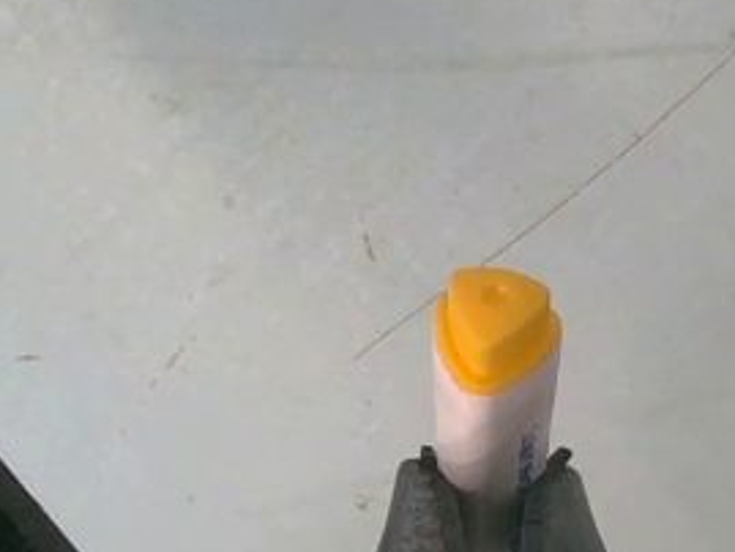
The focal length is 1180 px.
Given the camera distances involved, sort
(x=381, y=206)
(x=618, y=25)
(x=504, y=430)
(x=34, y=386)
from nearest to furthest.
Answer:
(x=504, y=430) < (x=618, y=25) < (x=381, y=206) < (x=34, y=386)

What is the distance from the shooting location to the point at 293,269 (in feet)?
0.94

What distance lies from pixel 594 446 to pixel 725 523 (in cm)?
3.5

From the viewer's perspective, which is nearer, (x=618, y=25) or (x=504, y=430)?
(x=504, y=430)

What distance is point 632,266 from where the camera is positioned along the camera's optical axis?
0.859ft

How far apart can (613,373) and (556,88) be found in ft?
0.21

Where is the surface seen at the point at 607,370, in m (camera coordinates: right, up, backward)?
(0.056, -0.022, -0.267)

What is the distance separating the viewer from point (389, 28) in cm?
27.1

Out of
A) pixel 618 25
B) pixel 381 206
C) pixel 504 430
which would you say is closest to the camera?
pixel 504 430

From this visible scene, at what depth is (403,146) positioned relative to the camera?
27.4 centimetres

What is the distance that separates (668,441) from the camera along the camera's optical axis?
0.870ft

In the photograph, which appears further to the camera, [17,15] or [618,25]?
[17,15]

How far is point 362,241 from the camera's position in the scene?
28.0 cm

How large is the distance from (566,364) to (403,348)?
3.9 cm

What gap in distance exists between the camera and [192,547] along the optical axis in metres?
0.30

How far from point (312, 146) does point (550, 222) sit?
0.06m

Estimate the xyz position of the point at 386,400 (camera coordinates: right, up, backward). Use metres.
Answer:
(0.005, -0.030, -0.283)

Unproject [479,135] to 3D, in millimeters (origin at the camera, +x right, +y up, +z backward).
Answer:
(26, 32, -268)

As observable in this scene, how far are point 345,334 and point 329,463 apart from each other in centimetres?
3.3

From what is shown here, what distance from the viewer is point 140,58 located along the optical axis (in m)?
0.29

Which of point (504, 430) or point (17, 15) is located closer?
point (504, 430)

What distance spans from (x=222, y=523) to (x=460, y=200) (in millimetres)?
103

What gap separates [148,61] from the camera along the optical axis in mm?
288
